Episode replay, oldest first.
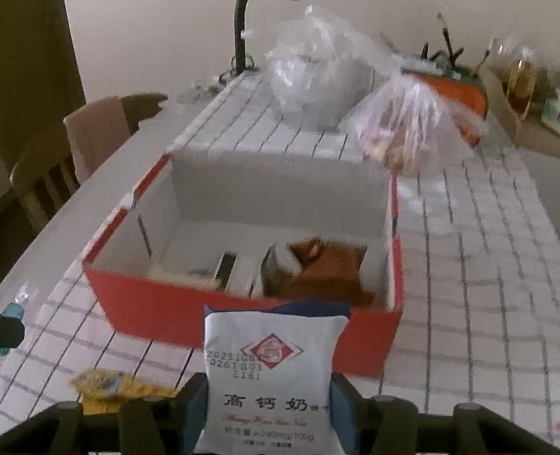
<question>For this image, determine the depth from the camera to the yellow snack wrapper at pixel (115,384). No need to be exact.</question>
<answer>325 mm.</answer>
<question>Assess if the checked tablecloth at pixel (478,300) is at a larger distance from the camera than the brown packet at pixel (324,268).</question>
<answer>Yep.</answer>
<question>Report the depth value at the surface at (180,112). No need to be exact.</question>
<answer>852 mm.</answer>
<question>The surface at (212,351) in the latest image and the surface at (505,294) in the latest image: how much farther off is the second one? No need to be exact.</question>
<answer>278 mm.</answer>
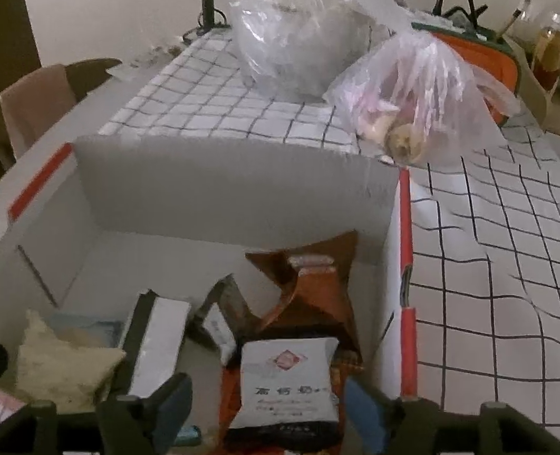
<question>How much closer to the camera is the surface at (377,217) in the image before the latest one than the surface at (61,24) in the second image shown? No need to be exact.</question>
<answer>435 mm.</answer>
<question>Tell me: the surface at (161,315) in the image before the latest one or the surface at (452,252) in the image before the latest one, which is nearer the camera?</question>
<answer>The surface at (161,315) in the image before the latest one.</answer>
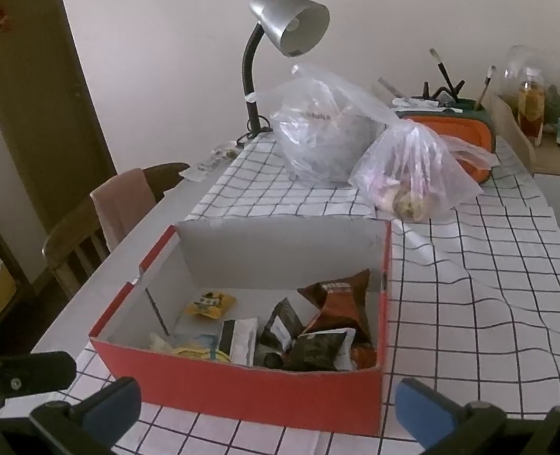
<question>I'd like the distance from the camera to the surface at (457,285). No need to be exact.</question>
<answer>468 mm.</answer>
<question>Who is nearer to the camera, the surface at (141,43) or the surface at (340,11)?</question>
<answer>The surface at (340,11).</answer>
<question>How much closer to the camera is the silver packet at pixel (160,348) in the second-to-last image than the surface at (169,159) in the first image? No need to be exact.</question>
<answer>222 mm.</answer>
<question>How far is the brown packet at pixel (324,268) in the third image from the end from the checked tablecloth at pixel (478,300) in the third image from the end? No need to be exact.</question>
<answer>211 mm.</answer>
